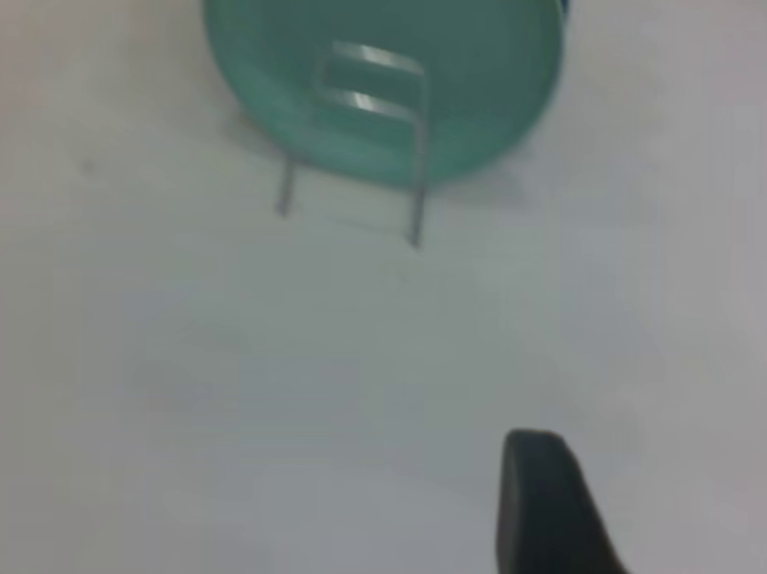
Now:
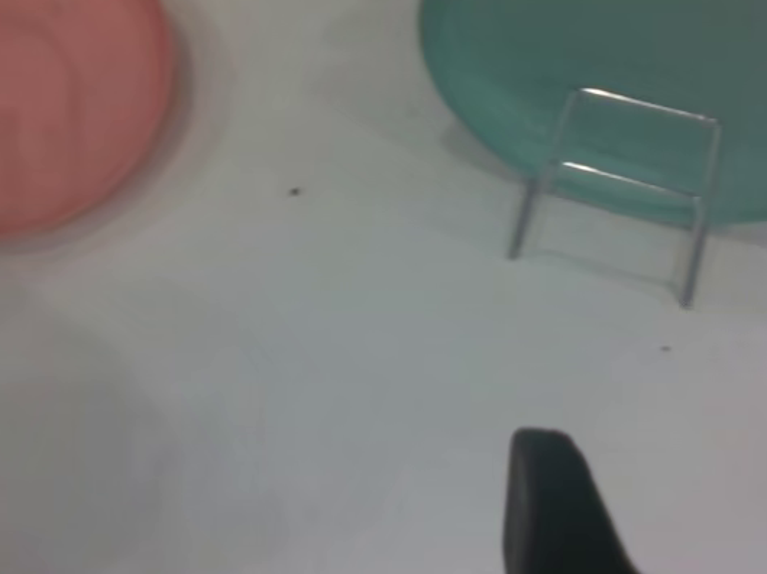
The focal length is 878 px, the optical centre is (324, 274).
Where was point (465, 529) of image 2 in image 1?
[251, 418]
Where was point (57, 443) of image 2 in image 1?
out of view
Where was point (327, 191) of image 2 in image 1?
[119, 164]
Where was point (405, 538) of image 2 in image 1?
[199, 430]
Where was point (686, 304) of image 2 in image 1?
[415, 244]
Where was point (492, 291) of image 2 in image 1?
[265, 237]
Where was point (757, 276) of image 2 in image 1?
[464, 223]
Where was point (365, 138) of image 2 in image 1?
[151, 125]
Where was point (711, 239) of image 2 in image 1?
[429, 198]
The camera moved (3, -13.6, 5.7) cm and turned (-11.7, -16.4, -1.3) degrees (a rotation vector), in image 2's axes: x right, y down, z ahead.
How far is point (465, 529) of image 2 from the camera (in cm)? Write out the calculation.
Match in image 1: (251, 418)
Lens distortion: small
Corrected for the turn = (251, 418) rotated by (11.7, 16.4, 1.3) degrees = (504, 238)
Parallax in y = 238 - 529 = -291 px
Pixels from centre = 238 - 274 = -36 px
Depth = (focal length * move down - pixels from centre * move ahead) / parallax = (878 * (-13.6) - (-36) * 5.7) / (-291) = (-11940.8 - (-205.2)) / (-291) = -11735.6 / (-291) = 40.3 cm
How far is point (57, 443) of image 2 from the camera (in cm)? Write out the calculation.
Match in image 1: out of view, so can't triangulate
Estimated depth ~ 45.0 cm
